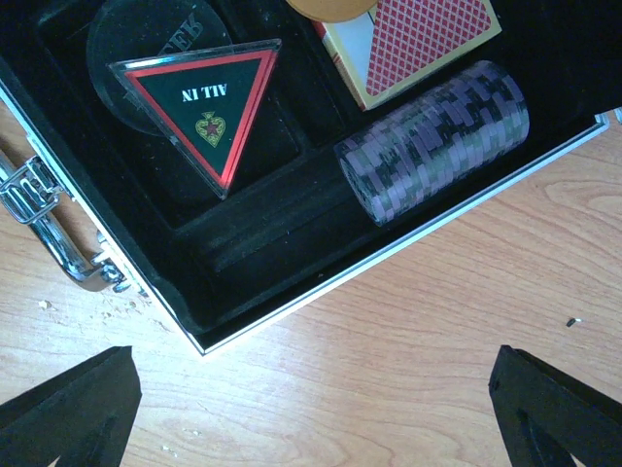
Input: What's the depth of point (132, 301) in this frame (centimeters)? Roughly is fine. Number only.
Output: 20
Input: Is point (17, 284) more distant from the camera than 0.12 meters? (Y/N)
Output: Y
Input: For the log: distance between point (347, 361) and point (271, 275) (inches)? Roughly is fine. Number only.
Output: 3
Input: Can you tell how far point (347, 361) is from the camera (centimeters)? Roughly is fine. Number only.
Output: 21
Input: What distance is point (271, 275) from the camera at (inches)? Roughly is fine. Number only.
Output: 7
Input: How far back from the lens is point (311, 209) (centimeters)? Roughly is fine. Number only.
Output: 19
